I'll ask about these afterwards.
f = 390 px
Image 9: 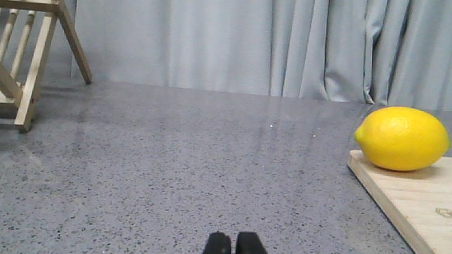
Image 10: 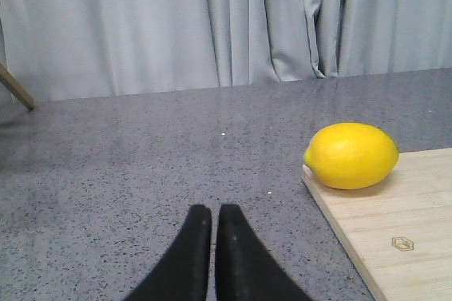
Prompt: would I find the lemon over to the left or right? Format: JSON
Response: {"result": "right"}

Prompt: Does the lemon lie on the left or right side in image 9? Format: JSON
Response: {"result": "right"}

